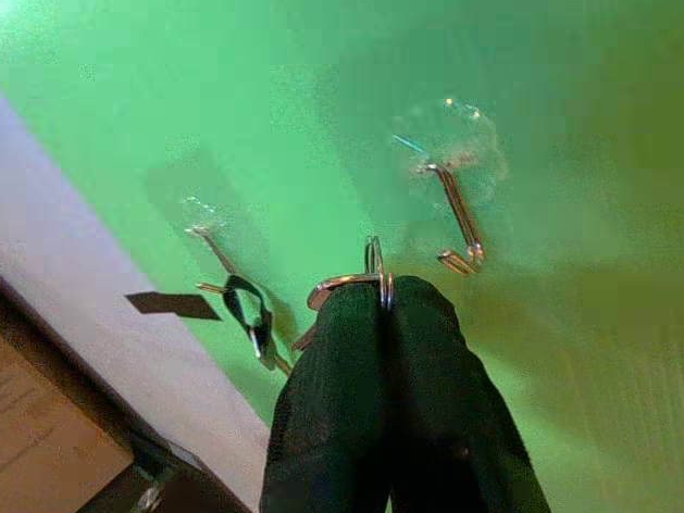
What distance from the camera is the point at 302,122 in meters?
0.106

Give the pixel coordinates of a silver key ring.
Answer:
[368,272]

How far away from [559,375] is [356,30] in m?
0.095

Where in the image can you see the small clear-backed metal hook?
(460, 217)

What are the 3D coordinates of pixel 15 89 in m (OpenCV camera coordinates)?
(-0.138, -0.071, 0.185)

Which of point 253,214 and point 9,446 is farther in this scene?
point 9,446

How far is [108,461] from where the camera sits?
60.5 centimetres

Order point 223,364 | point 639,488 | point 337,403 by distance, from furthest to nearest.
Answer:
1. point 223,364
2. point 639,488
3. point 337,403

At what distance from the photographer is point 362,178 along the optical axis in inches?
4.19

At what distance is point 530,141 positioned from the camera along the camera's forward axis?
79mm

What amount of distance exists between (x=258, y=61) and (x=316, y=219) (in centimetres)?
4.4

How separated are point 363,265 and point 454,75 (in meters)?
0.060

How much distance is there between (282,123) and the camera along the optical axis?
0.110 m

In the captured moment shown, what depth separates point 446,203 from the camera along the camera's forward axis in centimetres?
9.8

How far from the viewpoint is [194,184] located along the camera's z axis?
0.151 m

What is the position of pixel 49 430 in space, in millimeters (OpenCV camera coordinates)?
(-376, 224, 565)

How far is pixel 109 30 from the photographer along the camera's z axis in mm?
124

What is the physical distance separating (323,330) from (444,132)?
0.046m

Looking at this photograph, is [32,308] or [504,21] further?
[32,308]
